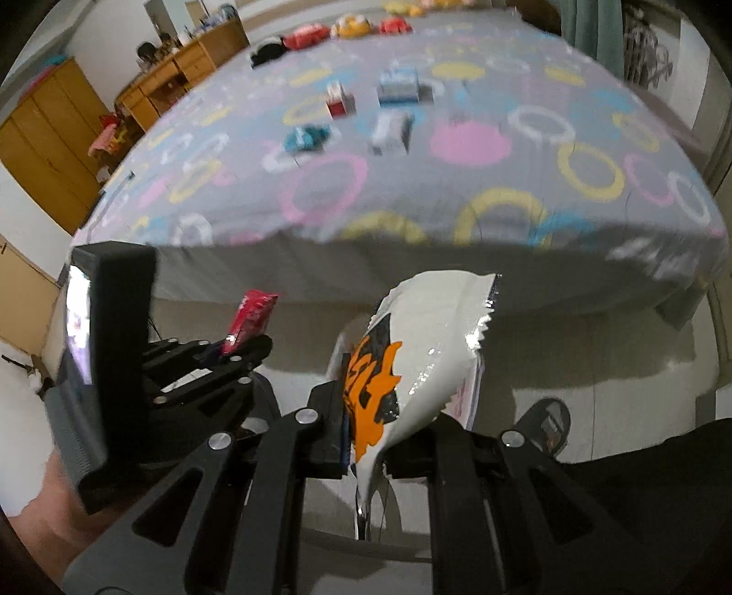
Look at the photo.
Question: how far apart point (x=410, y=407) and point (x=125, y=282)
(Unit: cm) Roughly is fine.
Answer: A straight line from point (x=410, y=407) to point (x=125, y=282) would be 10cm long.

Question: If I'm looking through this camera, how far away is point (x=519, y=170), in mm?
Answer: The distance between the lens and point (x=519, y=170) is 250mm.

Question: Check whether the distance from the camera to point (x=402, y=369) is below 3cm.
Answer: No

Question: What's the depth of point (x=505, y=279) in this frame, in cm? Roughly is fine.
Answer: Looking through the camera, point (x=505, y=279) is about 31cm away.

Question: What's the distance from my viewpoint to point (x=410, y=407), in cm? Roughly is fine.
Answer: The estimated depth of point (x=410, y=407) from the camera is 6cm.

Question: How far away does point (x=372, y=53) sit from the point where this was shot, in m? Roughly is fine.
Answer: The estimated depth of point (x=372, y=53) from the camera is 0.56m.

